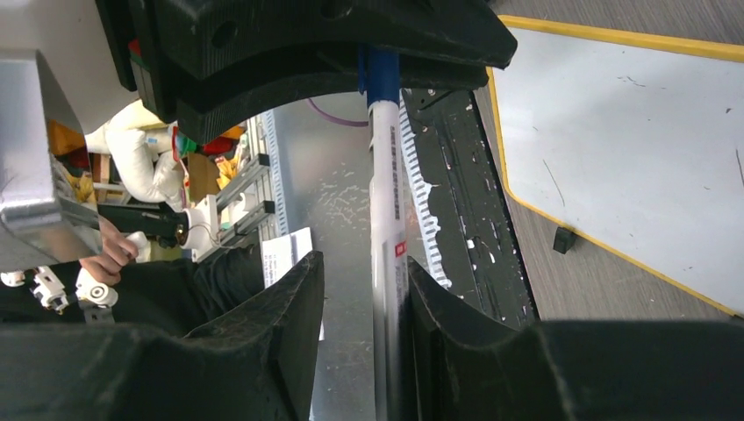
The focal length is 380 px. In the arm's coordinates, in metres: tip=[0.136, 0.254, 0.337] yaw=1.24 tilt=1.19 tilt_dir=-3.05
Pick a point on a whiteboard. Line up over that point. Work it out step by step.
Whiteboard: at (621, 114)
Going straight down, the gripper lands at: (359, 261)
Error right in the image ~ 0.060 m
Error up in the image ~ 0.096 m
Image right, in the arm's axes = (cos(yaw), sin(yaw)) = (cos(1.24), sin(1.24)) = (0.325, 0.946)
Image up, in the arm's axes = (-sin(yaw), cos(yaw)) = (-0.946, 0.325)
Move = error right * image right + error up * image up = 0.060 * (0.325, 0.946) + 0.096 * (-0.946, 0.325) = (-0.071, 0.088) m
New position = tip + move = (0.136, 0.254) + (-0.071, 0.088) = (0.065, 0.342) m
Distance to move = sqrt((-0.071)**2 + 0.088**2) = 0.113 m
Already lined up (within 0.02 m)? 0.113 >= 0.02, so no
